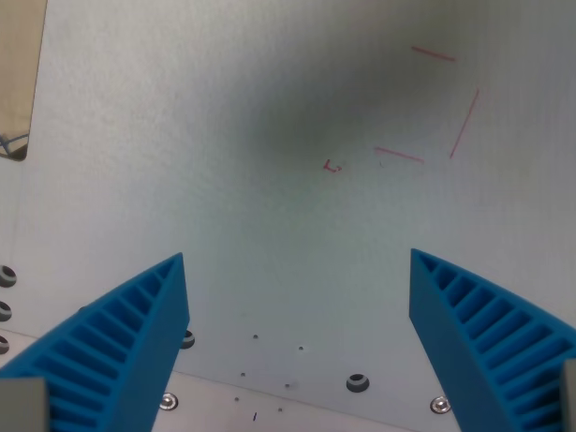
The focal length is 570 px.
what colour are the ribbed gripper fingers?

blue

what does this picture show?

a view down past a gripper's two fingers onto a mostly empty, greyish metal work surface with some red marks and bolt holes.

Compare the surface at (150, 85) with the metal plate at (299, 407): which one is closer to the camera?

surface at (150, 85)

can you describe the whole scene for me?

two ribbed gripper fingers reach in from the lower corners over a mostly bare, pale metallic surface. there are a few thin red lines marked on the surface towards the upper right, and a row of holes and bolts along the bottom. a bit of something brownish pokes in at the top left corner.

